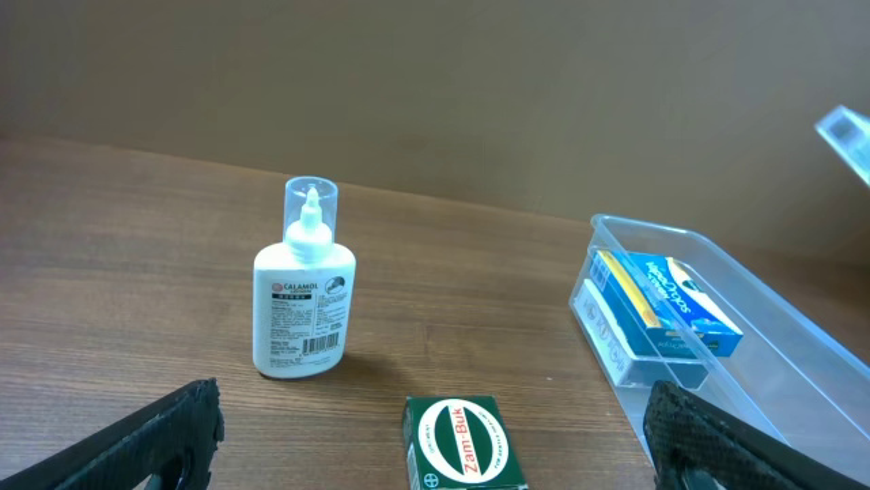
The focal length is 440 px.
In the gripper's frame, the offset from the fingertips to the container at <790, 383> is 28 centimetres right, 18 centimetres down and 19 centimetres forward.
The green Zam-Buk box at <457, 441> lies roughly 19 centimetres from the fingertips.
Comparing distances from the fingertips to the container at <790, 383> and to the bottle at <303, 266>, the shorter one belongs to the bottle.
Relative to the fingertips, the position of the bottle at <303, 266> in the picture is higher.
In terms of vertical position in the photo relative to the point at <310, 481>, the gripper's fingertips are further up.
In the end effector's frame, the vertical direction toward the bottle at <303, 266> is down.
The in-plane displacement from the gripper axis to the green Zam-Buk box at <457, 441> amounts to 1 centimetre right and 15 centimetres down.
